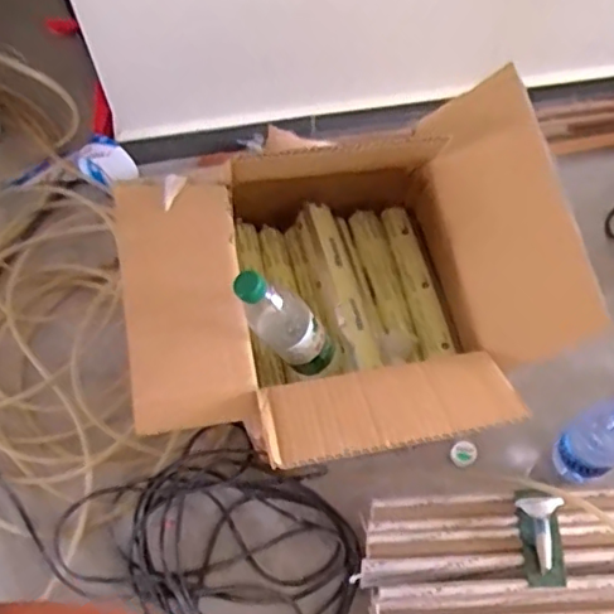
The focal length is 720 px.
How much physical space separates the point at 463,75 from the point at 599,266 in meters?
0.379

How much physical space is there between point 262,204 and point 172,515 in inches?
18.19

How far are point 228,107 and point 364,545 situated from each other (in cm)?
67.6

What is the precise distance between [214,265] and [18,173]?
1.673 feet

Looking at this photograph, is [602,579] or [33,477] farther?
[33,477]

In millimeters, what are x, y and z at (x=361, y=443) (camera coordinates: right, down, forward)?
(51, 129, 662)

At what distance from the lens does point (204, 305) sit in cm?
81.9

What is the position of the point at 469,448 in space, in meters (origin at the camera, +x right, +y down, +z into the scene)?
(0.213, 0.187, 0.919)

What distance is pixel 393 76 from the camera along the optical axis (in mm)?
1118

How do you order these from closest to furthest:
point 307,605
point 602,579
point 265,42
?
point 602,579 → point 307,605 → point 265,42

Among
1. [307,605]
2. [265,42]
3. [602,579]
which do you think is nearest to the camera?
[602,579]

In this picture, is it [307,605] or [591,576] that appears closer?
[591,576]

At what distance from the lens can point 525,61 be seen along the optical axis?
46.22 inches

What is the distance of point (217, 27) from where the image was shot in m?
1.011

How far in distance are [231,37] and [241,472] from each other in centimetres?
59.0

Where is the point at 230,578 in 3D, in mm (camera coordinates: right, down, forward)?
(-97, 345, 884)

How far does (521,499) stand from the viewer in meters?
0.800

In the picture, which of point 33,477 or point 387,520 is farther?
point 33,477

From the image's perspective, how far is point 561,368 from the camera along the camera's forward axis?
3.180ft

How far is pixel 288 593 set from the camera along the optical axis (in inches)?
34.08

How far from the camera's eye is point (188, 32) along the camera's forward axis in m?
1.013

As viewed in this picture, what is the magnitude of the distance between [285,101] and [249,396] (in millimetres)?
541

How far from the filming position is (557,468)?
0.931m
